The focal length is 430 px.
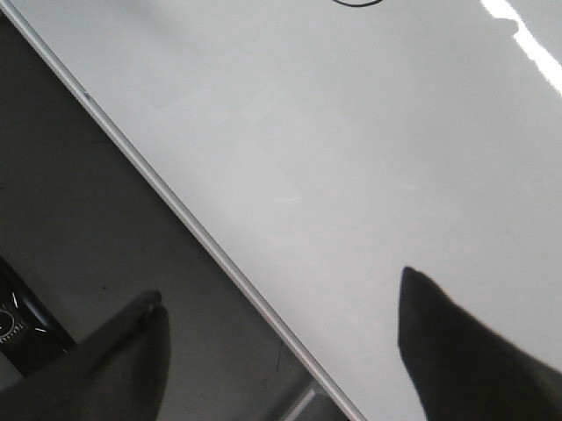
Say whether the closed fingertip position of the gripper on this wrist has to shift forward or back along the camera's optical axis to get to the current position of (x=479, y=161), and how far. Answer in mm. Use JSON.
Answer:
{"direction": "forward", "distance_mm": 222}

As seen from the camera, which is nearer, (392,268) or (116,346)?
(116,346)

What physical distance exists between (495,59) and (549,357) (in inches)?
9.89

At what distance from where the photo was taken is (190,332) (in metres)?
1.115

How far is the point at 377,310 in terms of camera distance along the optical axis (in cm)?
42.3

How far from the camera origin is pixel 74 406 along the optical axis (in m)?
0.066

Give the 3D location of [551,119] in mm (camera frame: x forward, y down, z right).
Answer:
(310, -57, 193)

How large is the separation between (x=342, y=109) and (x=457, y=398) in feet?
1.013

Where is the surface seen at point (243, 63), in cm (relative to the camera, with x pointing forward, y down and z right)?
(39.3, -12.4, -3.1)

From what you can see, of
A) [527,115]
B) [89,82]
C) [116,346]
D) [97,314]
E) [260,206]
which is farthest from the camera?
[97,314]

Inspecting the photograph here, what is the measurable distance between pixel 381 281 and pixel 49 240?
918 mm

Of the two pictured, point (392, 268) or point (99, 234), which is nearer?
point (392, 268)

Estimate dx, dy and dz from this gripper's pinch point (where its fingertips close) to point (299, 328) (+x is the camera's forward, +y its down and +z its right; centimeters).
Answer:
(35.6, 10.8, 2.1)

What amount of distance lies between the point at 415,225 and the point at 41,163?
102.2cm

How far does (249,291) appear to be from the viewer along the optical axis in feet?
1.584

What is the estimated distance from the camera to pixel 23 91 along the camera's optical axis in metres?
1.129

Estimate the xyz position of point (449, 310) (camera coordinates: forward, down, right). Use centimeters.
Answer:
(9.5, 2.4, 3.7)

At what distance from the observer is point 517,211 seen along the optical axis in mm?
339

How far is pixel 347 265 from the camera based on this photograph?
0.420 meters

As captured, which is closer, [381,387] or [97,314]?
[381,387]

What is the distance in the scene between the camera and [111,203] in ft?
3.711

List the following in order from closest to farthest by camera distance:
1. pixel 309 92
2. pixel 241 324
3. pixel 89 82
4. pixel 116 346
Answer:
pixel 116 346 < pixel 309 92 < pixel 89 82 < pixel 241 324

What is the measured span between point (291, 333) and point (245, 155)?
206 millimetres

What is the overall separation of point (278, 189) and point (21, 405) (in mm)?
363

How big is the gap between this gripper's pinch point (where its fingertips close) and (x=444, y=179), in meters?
0.276

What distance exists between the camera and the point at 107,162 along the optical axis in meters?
1.153

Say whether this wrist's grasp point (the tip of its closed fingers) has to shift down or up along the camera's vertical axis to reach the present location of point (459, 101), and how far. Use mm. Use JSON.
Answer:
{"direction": "up", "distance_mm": 107}
